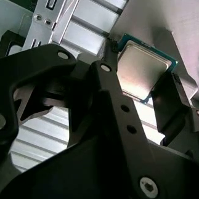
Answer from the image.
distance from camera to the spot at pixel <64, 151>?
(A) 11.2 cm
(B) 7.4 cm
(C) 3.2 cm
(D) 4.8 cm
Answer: B
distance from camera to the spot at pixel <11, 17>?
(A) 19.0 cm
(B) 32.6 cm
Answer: A
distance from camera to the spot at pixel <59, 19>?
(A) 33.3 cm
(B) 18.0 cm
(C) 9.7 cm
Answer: B
